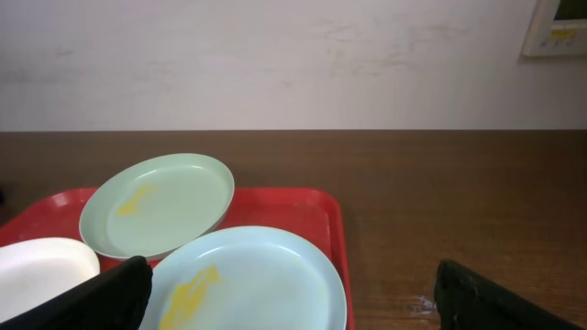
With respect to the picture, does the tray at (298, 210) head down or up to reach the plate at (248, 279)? Down
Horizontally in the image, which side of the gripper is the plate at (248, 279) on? Left
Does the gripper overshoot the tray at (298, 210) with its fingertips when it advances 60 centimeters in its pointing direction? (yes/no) Yes
